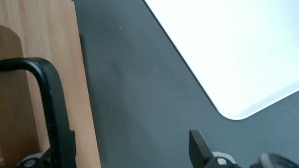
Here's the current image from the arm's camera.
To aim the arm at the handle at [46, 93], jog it 0.044 meters to the left and 0.045 meters up.
